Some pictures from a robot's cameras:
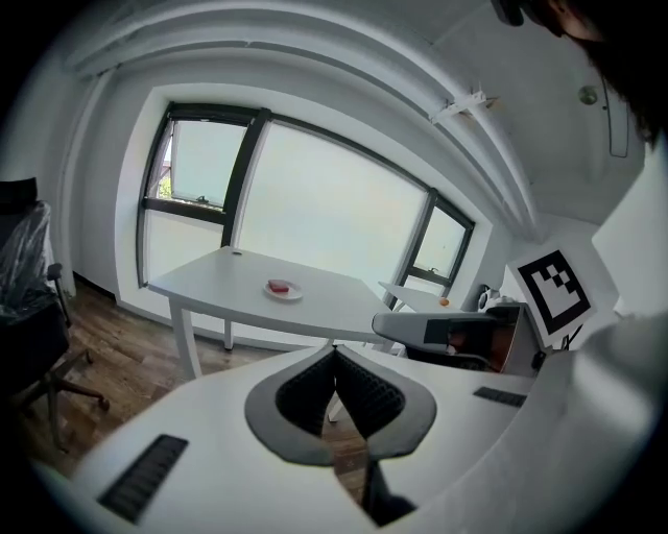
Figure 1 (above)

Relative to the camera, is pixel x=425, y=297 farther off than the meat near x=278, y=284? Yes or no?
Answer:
yes
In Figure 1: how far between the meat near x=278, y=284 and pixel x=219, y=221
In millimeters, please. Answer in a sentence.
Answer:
The distance of the meat near x=278, y=284 from pixel x=219, y=221 is about 881 mm.
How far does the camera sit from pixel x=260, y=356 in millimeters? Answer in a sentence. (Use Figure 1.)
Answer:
The distance from the camera to pixel x=260, y=356 is 1041 mm.
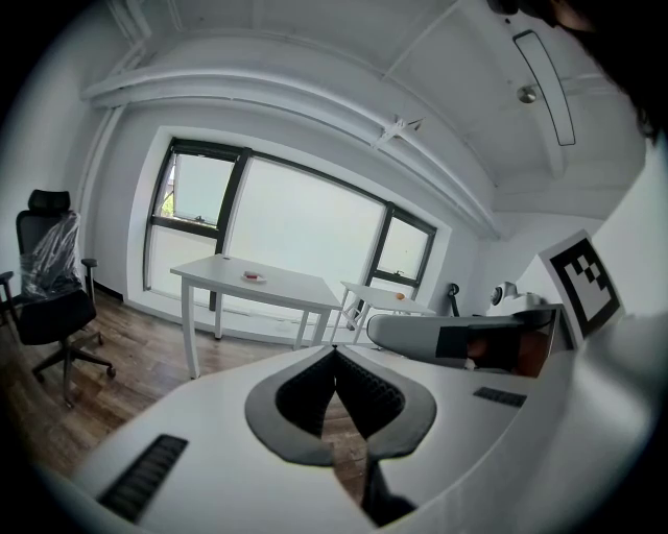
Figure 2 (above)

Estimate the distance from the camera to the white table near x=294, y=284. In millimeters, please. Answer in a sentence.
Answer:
Along the camera's viewing axis, the white table near x=294, y=284 is 937 mm out.
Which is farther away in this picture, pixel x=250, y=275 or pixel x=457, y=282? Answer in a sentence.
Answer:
Measured from the camera, the farther of pixel x=250, y=275 and pixel x=457, y=282 is pixel x=457, y=282.
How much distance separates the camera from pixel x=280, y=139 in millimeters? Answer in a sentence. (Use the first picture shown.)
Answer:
Pixel x=280, y=139 has a depth from the camera of 977 mm.
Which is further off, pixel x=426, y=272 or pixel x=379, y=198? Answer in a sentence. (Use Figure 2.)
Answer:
Depth comparison of pixel x=426, y=272 and pixel x=379, y=198: the farther is pixel x=426, y=272.
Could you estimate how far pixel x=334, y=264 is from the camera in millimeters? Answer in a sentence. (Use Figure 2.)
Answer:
Pixel x=334, y=264 has a depth from the camera of 1786 mm.
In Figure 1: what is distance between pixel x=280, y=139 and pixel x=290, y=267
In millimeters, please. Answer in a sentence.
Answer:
The direct distance between pixel x=280, y=139 and pixel x=290, y=267 works out to 1013 mm.
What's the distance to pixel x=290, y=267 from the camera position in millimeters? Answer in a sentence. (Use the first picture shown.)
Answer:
Pixel x=290, y=267 has a depth from the camera of 836 mm.
